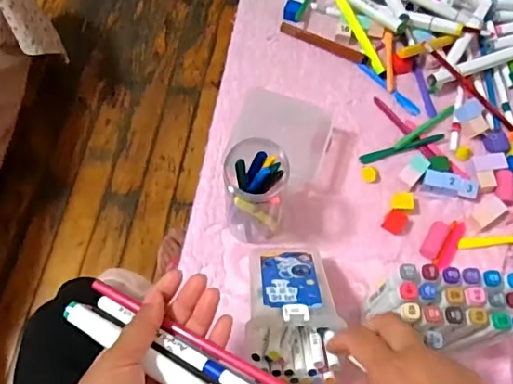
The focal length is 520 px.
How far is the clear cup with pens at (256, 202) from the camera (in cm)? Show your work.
Edges: (256, 137), (256, 242)
Physical size across the line of sight: about 11.1 cm
Size in the image = 242 - 137 = 105 px
Distance from the camera = focal length * physical size / size in the image = 520 * 11.1 / 105 = 55.0 cm
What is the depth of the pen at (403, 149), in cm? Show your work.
Edges: (359, 161), (444, 134)
Physical size across the line of sight: about 11.0 cm
Size in the image = sqrt((444 - 359)^2 + (161 - 134)^2) = 89 px
Distance from the camera = focal length * physical size / size in the image = 520 * 11.0 / 89 = 64.3 cm
